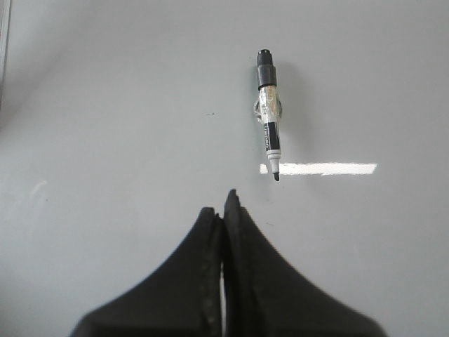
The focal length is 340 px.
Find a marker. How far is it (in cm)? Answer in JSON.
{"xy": [270, 108], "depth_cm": 34.5}
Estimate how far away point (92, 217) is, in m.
0.36
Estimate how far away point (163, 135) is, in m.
0.37
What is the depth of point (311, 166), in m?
0.36
